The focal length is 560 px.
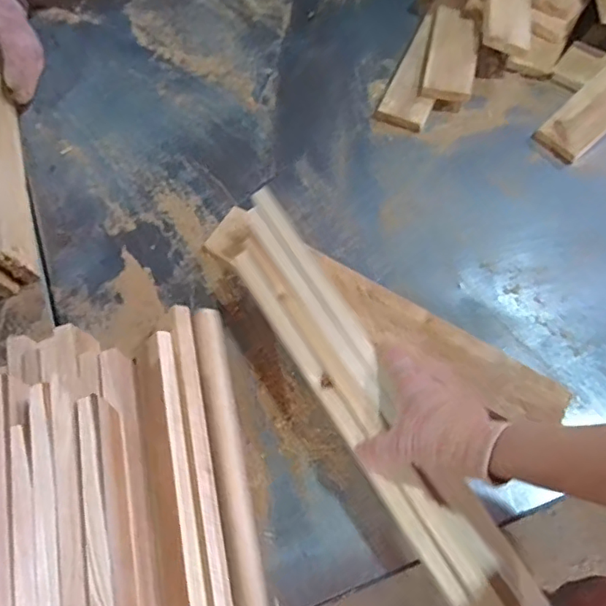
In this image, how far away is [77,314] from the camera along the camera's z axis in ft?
2.417

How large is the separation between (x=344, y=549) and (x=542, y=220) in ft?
1.658

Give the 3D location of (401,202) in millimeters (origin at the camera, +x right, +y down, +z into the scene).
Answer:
(139, -139, 776)

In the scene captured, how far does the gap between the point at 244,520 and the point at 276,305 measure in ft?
0.748

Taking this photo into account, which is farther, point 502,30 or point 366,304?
point 502,30

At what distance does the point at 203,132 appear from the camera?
86.9cm

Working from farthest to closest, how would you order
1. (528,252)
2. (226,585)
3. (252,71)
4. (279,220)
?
(252,71) → (528,252) → (279,220) → (226,585)

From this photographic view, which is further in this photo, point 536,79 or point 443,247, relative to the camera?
point 536,79

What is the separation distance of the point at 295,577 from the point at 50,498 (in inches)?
10.05

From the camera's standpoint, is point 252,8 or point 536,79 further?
point 252,8

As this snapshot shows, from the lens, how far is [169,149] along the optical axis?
858mm

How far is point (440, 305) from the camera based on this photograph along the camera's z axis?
0.715 metres

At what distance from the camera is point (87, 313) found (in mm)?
736

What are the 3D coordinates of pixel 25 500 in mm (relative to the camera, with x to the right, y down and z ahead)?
(-240, 172, 494)

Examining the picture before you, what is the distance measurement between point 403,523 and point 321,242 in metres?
0.385

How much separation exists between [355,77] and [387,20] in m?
0.155

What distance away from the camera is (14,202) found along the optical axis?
0.787m

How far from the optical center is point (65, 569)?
46.5 centimetres

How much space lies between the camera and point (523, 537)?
1249 mm

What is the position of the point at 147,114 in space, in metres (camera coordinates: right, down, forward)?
(-0.238, -0.291, 0.894)

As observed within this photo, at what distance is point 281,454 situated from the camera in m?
0.633

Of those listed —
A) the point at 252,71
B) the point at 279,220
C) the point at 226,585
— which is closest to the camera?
the point at 226,585

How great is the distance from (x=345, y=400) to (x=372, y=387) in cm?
3.1
